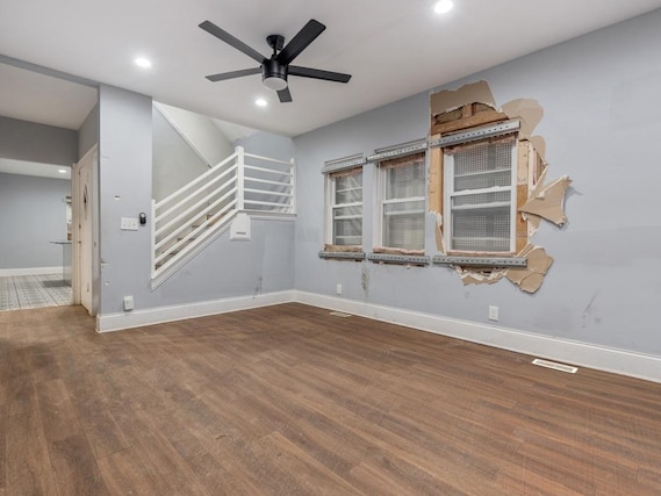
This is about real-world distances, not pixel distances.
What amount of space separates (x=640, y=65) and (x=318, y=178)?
139 inches

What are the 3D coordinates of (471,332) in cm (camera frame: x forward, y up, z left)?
(332, -84, -140)

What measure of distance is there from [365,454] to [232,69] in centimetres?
340

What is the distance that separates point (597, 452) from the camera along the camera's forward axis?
160 centimetres

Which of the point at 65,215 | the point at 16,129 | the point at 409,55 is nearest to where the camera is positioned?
the point at 409,55

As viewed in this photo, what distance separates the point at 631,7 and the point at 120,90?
4.61 meters

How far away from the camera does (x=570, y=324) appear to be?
275 cm

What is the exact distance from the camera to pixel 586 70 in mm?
2679

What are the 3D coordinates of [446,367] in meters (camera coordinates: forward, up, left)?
(2.66, -0.95, -0.92)

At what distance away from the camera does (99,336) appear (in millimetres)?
3426

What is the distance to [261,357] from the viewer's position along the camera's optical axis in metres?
2.85

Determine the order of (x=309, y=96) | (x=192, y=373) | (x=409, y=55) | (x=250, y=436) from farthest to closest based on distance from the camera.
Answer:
(x=309, y=96), (x=409, y=55), (x=192, y=373), (x=250, y=436)

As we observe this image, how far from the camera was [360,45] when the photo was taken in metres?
2.82

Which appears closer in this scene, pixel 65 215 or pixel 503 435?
pixel 503 435

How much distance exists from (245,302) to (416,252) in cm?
251

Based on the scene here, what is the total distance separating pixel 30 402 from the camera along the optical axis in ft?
6.64

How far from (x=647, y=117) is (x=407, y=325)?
8.93 feet

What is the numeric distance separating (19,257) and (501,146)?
11256 millimetres

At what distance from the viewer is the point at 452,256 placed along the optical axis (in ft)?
11.4

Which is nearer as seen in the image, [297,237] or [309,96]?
[309,96]

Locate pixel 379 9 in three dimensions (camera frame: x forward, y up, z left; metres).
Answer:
(2.38, 1.70, -0.35)

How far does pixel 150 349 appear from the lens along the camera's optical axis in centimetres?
305
